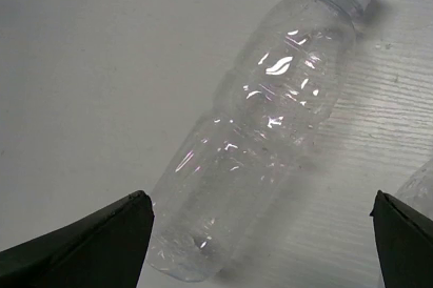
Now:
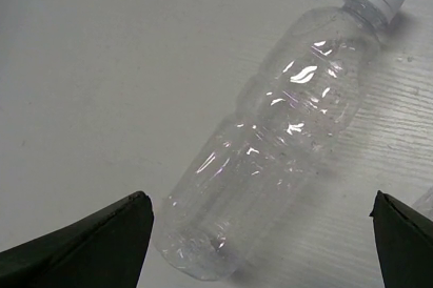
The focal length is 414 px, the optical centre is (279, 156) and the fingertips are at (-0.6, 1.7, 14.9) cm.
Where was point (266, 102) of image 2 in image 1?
[242, 96]
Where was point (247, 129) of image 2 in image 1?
[224, 124]
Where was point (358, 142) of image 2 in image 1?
[339, 133]
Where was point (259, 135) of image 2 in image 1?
[237, 129]
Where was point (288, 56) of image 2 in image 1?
[262, 48]
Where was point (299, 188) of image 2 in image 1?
[282, 183]
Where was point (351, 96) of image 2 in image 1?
[330, 86]
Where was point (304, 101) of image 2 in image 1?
[283, 94]
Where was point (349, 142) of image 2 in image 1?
[330, 133]
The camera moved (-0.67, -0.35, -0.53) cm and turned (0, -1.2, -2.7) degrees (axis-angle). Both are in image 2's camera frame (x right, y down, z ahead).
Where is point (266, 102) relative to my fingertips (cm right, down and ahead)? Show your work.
Match in image 1: (242, 96)
Lens distortion: small
Without the rotation = (242, 96) rotated by (0, 1.2, 2.7) degrees = (254, 95)
Parallax in x = 254 - 266 = -12 px
Pixels from centre = 254 - 279 = -25 px
Depth = (focal length · move right - pixels from centre · move ahead) / parallax = (414 · (-0.67) - (-25) · (-0.53)) / (-12) = (-277.38 - 13.25) / (-12) = -290.63 / (-12) = 24.2 cm
Right of the camera = (x - centre x) · depth / focal length = (266 - 279) · 24.2 / 414 = -0.8 cm
Down from the camera = (y - centre y) · depth / focal length = (102 - 156) · 24.2 / 414 = -3.2 cm
From the fingertips = (right, down, depth) - fingertips = (-0.8, -3.2, 24.2) - (-0.6, 1.7, 14.9) = (-0.2, -4.9, 9.3) cm
Would closing now pinch that exact spot? no
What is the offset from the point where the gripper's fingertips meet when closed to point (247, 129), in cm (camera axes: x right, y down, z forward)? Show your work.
Match in image 1: (224, 124)
Lens distortion: small
Without the rotation = (224, 124) rotated by (0, 1.2, 2.7) degrees = (234, 122)
Parallax in x = 234 - 247 = -13 px
Pixels from centre = 234 - 279 = -45 px
Depth = (focal length · move right - pixels from centre · move ahead) / parallax = (414 · (-0.67) - (-45) · (-0.53)) / (-13) = (-277.38 - 23.85) / (-13) = -301.23 / (-13) = 23.2 cm
Right of the camera = (x - centre x) · depth / focal length = (247 - 279) · 23.2 / 414 = -1.8 cm
Down from the camera = (y - centre y) · depth / focal length = (129 - 156) · 23.2 / 414 = -1.5 cm
From the fingertips = (right, down, depth) - fingertips = (-1.8, -1.5, 23.2) - (-0.6, 1.7, 14.9) = (-1.2, -3.2, 8.3) cm
Would closing now pinch that exact spot? no
